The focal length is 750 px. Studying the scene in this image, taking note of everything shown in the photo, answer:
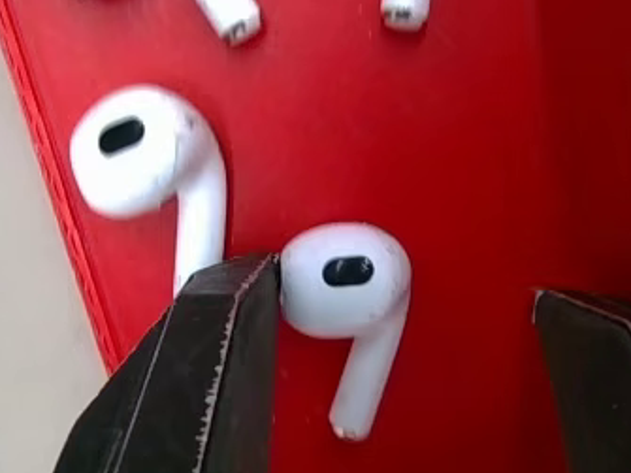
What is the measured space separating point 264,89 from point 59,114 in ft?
0.090

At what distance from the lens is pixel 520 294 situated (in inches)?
4.19

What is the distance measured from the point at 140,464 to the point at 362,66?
0.063 m

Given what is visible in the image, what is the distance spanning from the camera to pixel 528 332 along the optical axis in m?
0.106

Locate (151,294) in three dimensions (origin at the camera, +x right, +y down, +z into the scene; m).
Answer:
(-0.023, 0.008, 0.106)

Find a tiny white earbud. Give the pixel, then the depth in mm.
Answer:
(347,302), 94 mm

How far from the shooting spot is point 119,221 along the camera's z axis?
0.103 metres

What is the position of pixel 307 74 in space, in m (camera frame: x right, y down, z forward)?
(-0.001, -0.022, 0.103)

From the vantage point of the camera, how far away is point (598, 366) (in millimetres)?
85

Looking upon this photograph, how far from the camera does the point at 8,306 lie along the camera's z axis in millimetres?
106

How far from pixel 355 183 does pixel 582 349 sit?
0.126 ft

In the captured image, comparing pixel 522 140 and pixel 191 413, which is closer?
pixel 191 413

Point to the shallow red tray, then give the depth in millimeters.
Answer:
[483,185], 105 millimeters

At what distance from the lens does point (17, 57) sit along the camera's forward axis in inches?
3.94

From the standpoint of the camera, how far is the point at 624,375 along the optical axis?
7.6cm

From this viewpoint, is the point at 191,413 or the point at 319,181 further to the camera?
the point at 319,181

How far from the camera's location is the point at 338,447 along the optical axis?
0.109 meters

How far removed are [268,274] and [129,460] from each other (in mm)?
42

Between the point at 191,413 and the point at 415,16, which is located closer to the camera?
the point at 191,413
